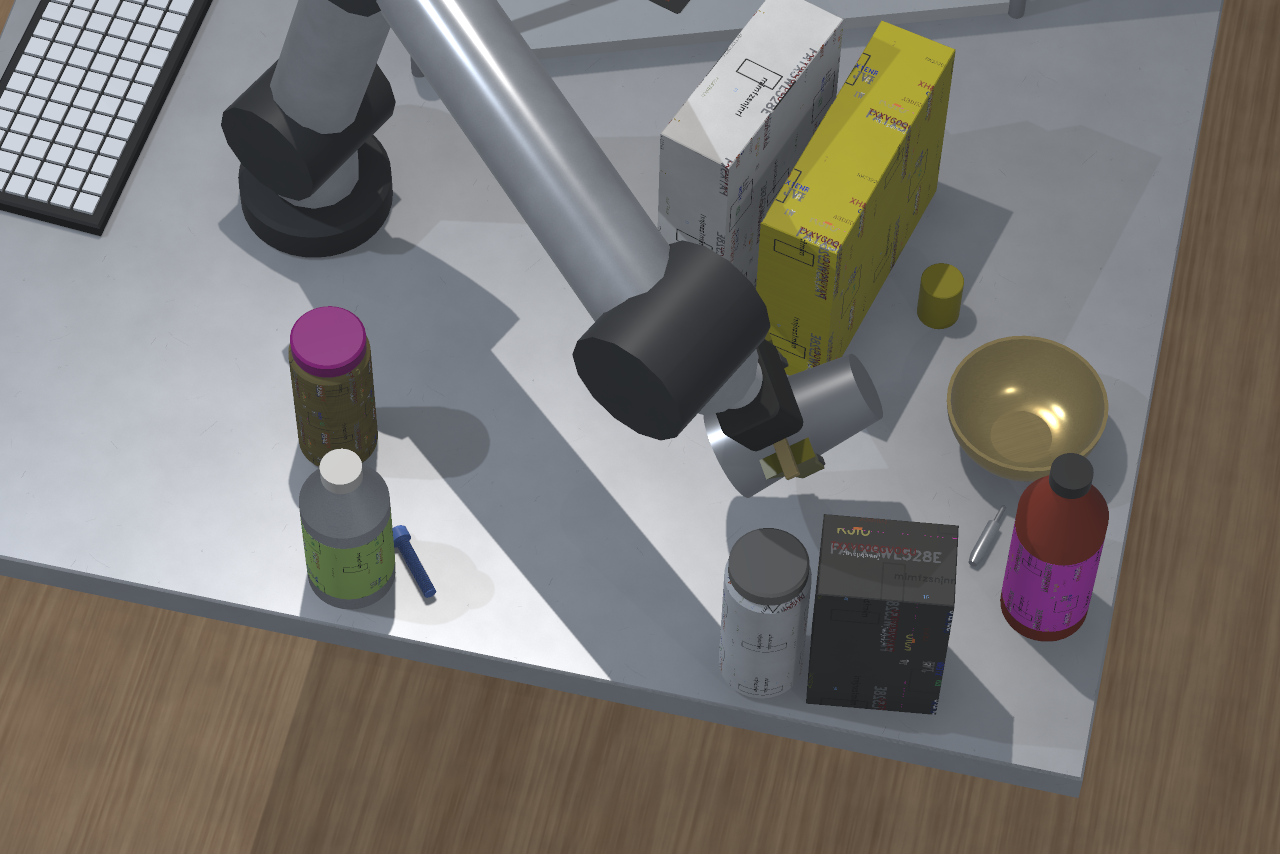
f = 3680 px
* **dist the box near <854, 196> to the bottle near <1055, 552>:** 0.3 metres.
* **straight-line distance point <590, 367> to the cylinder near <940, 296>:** 0.5 metres.
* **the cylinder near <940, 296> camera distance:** 2.8 metres.
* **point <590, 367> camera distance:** 2.4 metres.
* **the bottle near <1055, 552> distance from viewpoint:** 2.6 metres.
